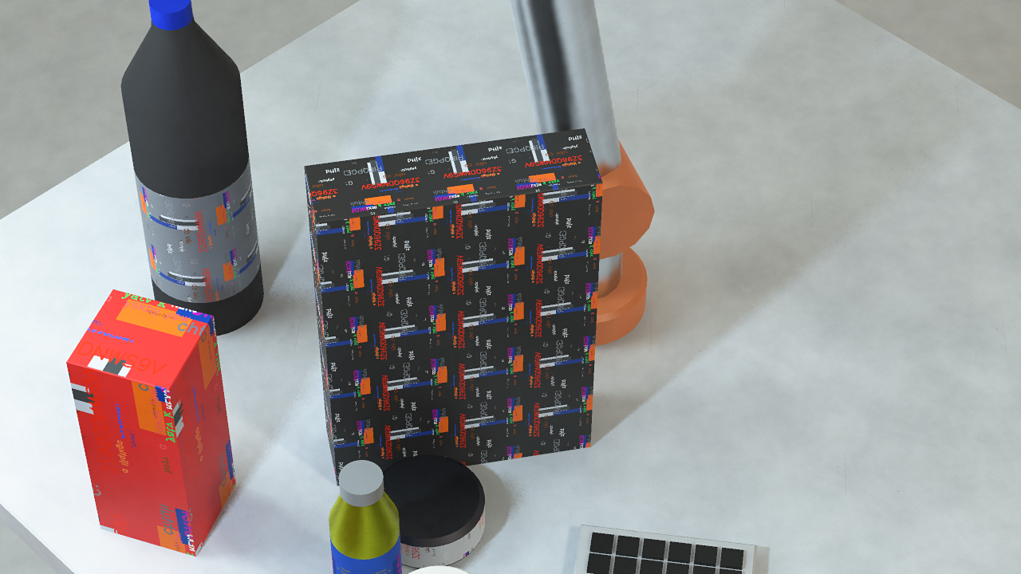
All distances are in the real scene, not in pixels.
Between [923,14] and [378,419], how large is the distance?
1869 millimetres

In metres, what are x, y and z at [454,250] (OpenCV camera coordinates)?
(-0.038, -0.025, 1.564)

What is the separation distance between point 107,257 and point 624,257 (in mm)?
428

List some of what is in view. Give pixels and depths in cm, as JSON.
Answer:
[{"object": "box", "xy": [458, 299], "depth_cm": 160.0}]

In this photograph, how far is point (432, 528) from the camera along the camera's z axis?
65.08 inches

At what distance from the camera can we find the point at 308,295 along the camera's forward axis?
1.859 m

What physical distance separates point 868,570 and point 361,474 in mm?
393

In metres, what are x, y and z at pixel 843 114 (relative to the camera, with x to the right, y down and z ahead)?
(0.293, -0.152, 2.011)

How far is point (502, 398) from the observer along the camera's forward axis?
168.7 centimetres

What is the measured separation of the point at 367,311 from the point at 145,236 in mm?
271

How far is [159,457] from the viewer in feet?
5.255

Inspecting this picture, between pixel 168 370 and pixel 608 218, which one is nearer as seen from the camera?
pixel 168 370

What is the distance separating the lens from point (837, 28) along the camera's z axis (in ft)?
6.861

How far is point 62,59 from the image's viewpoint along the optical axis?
3262mm

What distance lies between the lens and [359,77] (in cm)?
204.2

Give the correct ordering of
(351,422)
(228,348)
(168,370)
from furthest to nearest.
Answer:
(228,348) → (351,422) → (168,370)

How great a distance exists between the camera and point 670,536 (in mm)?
1675

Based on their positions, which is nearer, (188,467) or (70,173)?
(188,467)
